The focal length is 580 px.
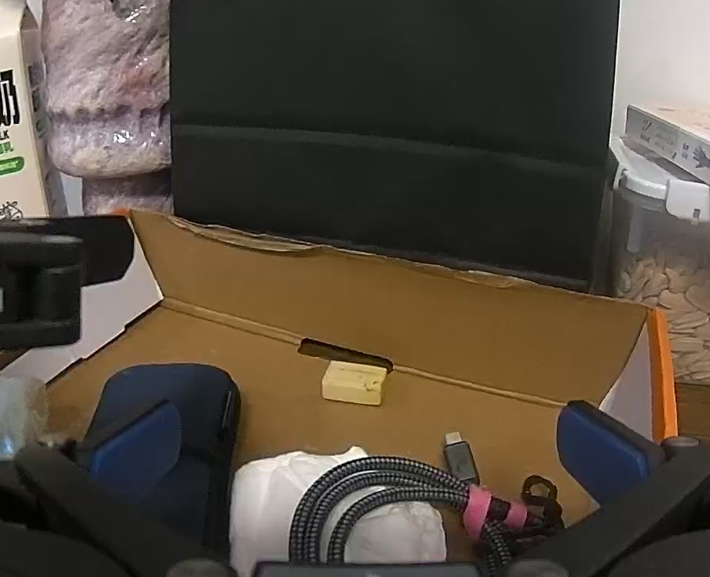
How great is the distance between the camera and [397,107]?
0.942 feet

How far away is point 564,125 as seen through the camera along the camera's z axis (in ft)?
0.838

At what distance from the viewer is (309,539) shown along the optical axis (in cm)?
18.3

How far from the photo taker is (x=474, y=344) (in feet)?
0.969

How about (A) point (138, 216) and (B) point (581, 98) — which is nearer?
(B) point (581, 98)

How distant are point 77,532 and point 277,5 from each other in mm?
285

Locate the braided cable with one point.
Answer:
[369, 493]

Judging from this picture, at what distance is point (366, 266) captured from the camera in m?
0.302

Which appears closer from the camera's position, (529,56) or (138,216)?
(529,56)

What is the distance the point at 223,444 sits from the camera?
24.0cm

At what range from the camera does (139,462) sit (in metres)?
0.108

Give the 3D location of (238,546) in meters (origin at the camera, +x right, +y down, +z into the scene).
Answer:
(-0.044, 0.097, 0.201)

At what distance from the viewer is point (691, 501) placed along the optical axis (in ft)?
0.235

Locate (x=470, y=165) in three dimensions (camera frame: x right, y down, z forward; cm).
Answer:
(5.8, -6.2, 28.4)

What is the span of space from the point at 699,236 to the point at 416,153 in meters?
0.157

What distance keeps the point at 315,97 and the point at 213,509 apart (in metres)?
0.212

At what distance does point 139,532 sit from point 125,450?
4.2cm

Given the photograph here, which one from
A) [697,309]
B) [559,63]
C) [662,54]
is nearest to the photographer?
[559,63]
